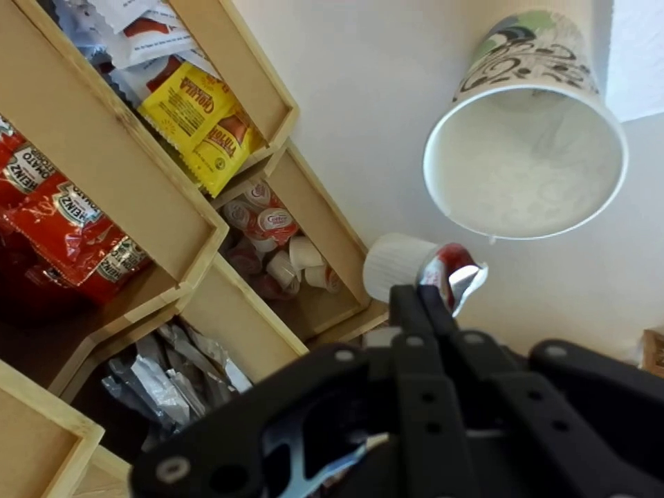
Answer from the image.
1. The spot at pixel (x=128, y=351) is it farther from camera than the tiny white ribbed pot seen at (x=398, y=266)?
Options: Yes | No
Yes
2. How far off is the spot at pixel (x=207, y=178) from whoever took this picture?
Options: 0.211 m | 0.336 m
0.336 m
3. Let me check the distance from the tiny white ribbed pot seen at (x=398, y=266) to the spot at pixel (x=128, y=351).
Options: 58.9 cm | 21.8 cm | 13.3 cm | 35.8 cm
21.8 cm
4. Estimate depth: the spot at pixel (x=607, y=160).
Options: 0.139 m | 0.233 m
0.233 m
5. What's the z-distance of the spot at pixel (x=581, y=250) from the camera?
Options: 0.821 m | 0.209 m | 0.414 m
0.414 m
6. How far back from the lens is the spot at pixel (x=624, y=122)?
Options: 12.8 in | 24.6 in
12.8 in
